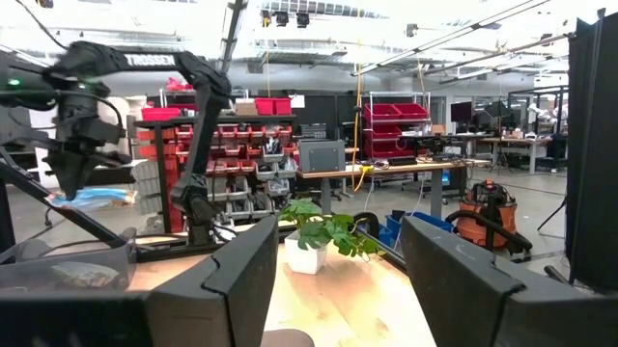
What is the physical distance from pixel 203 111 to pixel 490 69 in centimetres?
567.3

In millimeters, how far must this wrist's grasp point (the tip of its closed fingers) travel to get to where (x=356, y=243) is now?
506

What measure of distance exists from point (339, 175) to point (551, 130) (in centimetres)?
461.8

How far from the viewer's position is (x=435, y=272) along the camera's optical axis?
3.27 inches

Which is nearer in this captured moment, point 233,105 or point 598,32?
point 598,32

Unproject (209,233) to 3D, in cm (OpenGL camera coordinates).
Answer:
(-23.1, -13.5, -71.4)

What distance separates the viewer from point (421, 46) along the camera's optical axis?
4.606 meters

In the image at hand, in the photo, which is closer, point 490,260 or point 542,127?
point 490,260

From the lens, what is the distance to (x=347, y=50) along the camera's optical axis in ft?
16.007

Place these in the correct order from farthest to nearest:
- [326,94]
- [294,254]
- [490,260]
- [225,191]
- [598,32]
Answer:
[326,94]
[225,191]
[598,32]
[294,254]
[490,260]

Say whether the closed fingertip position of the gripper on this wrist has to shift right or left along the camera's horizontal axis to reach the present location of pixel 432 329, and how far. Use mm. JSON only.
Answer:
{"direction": "right", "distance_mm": 23}

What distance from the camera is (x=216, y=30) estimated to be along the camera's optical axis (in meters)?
4.273

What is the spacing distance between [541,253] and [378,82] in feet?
11.885

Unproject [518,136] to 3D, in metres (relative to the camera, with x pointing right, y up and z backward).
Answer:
(3.309, 0.614, -4.930)

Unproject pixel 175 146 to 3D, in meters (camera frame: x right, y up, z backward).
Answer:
(-0.995, 0.207, -2.303)

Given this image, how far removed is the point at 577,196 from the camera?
6.398 ft

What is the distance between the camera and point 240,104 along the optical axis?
7.299ft

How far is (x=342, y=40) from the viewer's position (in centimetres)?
460.5

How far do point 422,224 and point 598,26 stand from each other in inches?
92.30

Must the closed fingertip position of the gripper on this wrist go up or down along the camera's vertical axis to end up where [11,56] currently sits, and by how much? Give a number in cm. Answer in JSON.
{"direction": "up", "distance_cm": 20.2}

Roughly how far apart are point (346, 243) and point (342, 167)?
74.72 inches

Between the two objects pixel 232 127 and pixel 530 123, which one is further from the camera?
pixel 530 123

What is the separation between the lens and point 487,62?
508.9 cm

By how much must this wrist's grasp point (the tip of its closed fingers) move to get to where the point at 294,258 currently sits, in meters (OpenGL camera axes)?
(-0.038, -0.138, -0.472)

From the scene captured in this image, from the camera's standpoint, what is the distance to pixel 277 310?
0.467 metres

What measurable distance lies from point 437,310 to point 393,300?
0.439 meters

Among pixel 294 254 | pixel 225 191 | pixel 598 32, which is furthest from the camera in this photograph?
pixel 225 191
